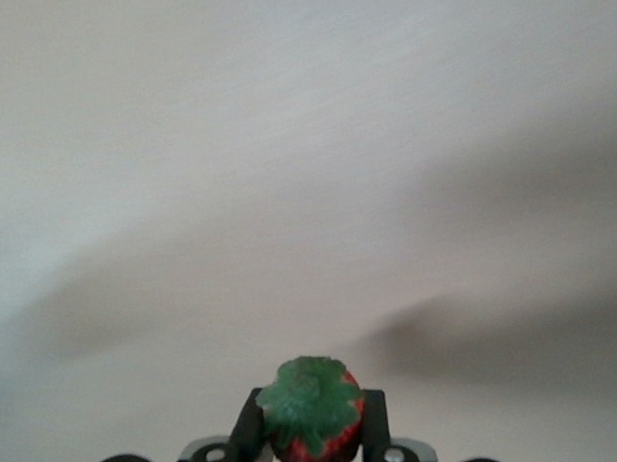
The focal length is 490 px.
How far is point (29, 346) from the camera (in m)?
0.274
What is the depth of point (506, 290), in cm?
18.5
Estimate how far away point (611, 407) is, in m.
0.183
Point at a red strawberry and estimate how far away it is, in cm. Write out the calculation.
Location: (314, 405)
Edge pixels: (265, 427), (363, 402)
Span in pixels = √((363 - 265)² + (427 - 402)²) = 101 px
True span ≈ 2.9 cm
Distance from the camera = focal length × true span / span in pixels = 490 × 2.9 / 101 = 14.1 cm
